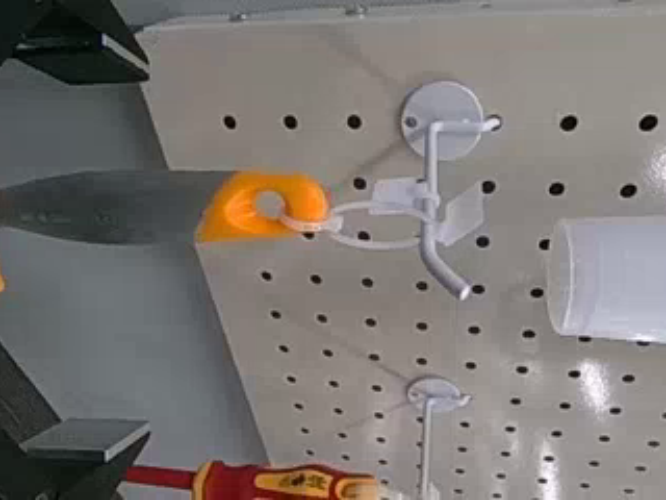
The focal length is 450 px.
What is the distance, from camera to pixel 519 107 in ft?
0.565

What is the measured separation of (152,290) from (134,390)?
5.60 inches

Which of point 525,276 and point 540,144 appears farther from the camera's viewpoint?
point 525,276

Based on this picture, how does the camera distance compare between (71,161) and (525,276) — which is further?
(71,161)

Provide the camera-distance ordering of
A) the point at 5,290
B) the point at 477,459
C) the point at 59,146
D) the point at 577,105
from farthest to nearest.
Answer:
the point at 5,290 → the point at 477,459 → the point at 59,146 → the point at 577,105

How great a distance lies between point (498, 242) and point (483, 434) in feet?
0.506

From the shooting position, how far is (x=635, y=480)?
0.285 m

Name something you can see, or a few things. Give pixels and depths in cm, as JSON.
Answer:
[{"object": "hook", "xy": [433, 198], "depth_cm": 13.2}]

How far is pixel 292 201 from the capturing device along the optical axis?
0.125 meters

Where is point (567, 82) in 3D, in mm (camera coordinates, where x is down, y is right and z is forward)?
(-63, 88, 163)

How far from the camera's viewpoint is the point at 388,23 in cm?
16.8

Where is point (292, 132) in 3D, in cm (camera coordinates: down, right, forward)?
(-5.2, -1.7, 20.3)

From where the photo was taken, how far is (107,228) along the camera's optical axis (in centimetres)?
14.1

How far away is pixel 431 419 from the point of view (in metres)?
0.295

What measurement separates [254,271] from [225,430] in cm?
24.1

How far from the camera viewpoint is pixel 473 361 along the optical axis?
256 millimetres

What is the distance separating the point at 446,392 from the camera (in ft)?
0.894

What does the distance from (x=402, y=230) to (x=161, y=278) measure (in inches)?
7.51
